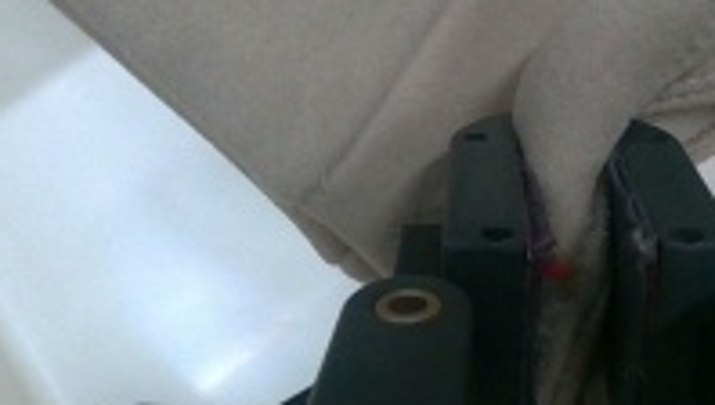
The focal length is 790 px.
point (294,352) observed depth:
219 millimetres
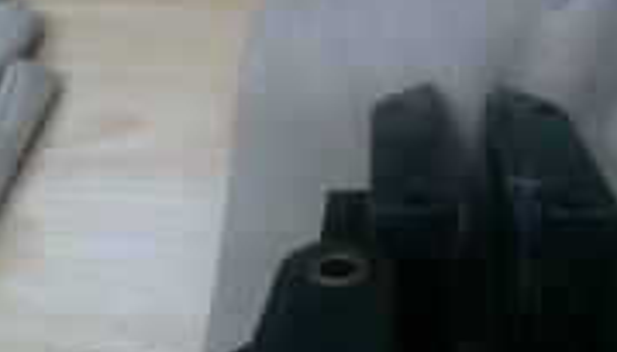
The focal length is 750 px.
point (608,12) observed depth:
120 millimetres
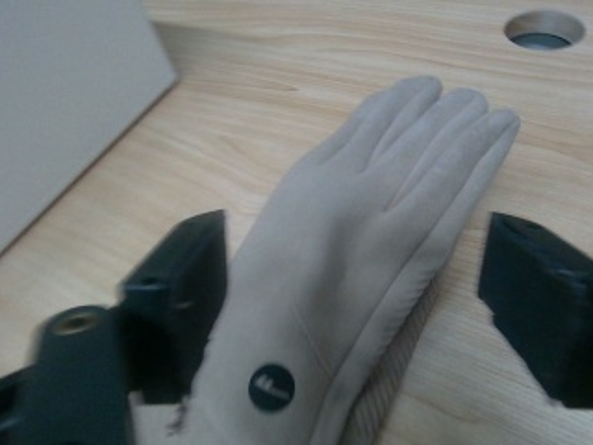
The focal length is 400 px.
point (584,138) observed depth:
208 millimetres
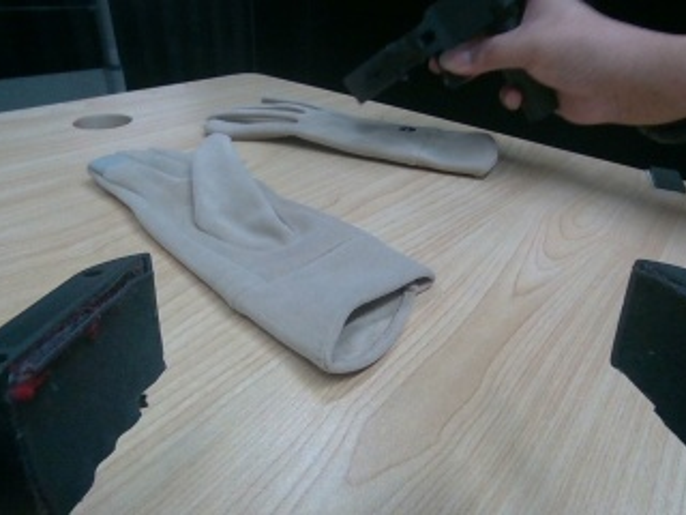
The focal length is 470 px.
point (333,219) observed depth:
273 millimetres
